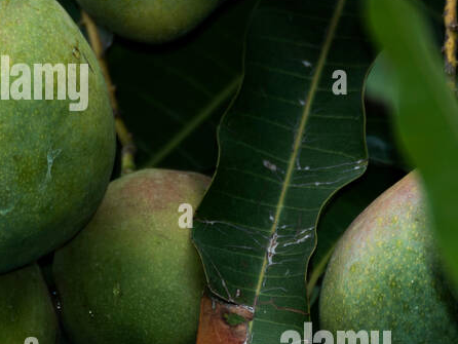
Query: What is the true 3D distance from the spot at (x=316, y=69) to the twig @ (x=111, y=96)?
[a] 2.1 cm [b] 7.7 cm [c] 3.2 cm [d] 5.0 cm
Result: b
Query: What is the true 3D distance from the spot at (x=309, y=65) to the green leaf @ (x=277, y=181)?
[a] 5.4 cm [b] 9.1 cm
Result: a
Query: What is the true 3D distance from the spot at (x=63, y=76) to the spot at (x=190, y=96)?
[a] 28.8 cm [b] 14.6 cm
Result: b
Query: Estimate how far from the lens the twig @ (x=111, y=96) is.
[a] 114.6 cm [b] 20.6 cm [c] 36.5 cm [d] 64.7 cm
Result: d
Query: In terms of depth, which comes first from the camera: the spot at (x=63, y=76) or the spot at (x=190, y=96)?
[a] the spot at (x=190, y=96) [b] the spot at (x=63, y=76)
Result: b
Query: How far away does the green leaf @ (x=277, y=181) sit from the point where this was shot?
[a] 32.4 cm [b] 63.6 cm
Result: b
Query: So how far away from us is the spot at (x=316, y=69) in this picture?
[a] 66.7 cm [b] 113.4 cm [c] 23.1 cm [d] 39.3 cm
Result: a
